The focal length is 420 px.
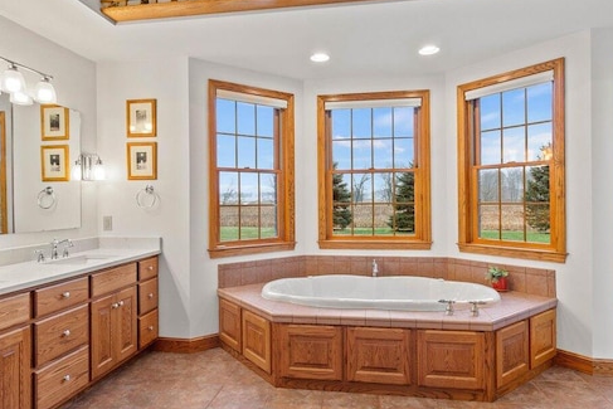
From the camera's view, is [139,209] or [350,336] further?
[139,209]

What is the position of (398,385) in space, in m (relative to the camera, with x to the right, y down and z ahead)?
(0.58, 1.16, 2.64)

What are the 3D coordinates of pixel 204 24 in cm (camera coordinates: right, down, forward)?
(-70, -123, 290)

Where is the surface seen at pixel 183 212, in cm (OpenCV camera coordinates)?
(-102, 6, 344)

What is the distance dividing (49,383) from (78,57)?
2.49 m

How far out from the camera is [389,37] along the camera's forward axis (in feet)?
10.1

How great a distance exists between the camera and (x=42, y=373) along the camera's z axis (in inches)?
86.2

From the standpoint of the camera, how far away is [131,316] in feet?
10.0

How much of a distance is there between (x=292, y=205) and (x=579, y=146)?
2.32 m

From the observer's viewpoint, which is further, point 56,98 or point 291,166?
point 291,166

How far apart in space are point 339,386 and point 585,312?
1.85 meters

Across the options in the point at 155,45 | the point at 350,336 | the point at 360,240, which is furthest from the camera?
the point at 360,240

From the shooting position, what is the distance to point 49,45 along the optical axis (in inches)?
122

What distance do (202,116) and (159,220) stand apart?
94 centimetres

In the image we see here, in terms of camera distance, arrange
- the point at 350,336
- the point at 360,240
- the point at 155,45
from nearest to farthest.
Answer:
the point at 350,336, the point at 155,45, the point at 360,240

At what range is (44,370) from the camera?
221 centimetres

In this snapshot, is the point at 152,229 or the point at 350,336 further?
the point at 152,229

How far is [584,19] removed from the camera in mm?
2853

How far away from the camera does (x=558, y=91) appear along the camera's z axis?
3.14m

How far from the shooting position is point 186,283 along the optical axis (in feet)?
11.2

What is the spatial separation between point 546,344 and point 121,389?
299 centimetres

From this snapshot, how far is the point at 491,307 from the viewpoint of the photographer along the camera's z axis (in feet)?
9.40

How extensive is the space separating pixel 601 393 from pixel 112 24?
4.04 meters
